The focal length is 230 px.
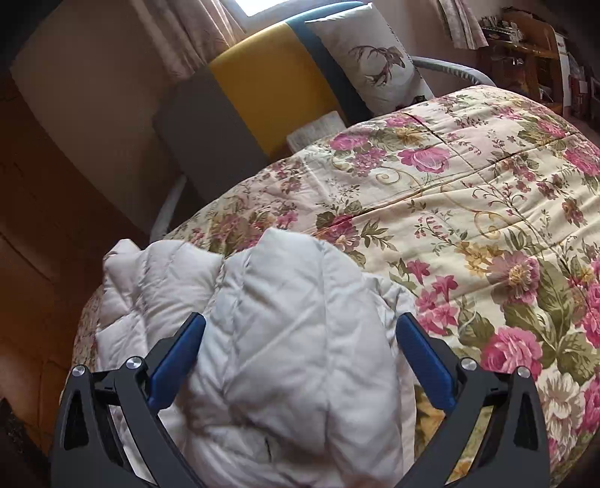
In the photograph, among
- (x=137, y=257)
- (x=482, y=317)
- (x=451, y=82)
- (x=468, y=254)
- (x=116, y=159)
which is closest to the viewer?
(x=482, y=317)

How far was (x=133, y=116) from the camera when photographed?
0.909 m

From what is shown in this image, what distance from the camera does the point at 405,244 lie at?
0.648ft

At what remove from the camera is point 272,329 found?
0.100 meters

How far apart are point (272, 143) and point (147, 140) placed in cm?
82.7

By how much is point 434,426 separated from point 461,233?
0.162m

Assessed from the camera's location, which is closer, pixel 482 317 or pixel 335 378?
pixel 335 378

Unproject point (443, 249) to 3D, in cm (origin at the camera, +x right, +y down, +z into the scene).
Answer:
(12.6, 0.0, 17.6)

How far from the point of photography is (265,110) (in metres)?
0.820

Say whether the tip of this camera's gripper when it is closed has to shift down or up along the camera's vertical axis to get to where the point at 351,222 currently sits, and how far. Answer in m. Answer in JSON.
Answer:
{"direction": "up", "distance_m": 0.066}

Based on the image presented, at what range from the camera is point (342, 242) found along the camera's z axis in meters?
0.234

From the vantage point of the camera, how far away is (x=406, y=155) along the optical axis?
0.263 meters

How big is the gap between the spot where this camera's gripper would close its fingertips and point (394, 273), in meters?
0.101

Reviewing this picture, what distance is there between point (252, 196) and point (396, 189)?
22.8 cm

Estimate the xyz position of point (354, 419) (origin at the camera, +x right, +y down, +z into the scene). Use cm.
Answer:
(2.2, 6.9, 7.3)

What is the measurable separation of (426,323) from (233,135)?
984 millimetres

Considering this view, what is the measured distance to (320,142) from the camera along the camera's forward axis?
380 millimetres

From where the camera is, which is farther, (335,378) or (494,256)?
(494,256)

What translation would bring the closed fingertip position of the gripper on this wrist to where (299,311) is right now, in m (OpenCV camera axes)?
(-0.002, -0.008, -0.025)

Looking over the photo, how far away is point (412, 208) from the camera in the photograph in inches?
8.50

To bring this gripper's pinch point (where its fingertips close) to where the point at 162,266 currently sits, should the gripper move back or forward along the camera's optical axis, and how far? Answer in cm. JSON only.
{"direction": "forward", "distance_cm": 4.2}

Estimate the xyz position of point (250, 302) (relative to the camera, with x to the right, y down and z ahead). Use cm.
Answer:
(-2.5, 2.7, 11.4)

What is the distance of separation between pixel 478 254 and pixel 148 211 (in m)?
1.794

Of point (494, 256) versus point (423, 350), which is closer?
point (423, 350)

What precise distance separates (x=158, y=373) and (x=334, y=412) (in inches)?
2.75

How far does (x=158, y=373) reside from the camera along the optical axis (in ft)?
0.210

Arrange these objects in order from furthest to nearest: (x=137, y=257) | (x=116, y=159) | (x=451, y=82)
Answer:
1. (x=116, y=159)
2. (x=451, y=82)
3. (x=137, y=257)
